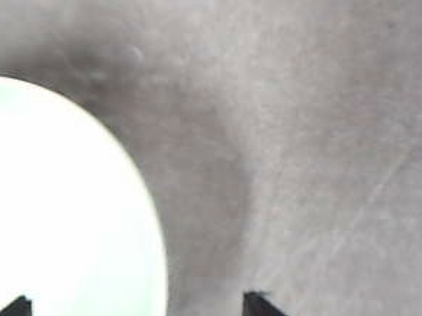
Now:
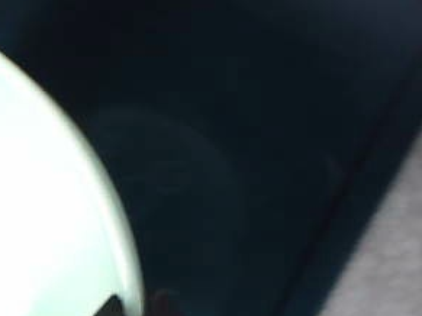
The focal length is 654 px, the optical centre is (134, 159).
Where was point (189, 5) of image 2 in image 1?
out of view
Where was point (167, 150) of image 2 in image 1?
out of view
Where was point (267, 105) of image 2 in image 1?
out of view
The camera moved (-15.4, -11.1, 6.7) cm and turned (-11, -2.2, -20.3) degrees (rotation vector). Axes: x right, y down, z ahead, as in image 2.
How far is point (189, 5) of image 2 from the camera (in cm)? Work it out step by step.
Match in image 1: out of view, so can't triangulate
Estimated depth ~ 22.1 cm
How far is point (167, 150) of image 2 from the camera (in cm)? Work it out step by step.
Match in image 1: out of view, so can't triangulate
Estimated depth ~ 22.2 cm
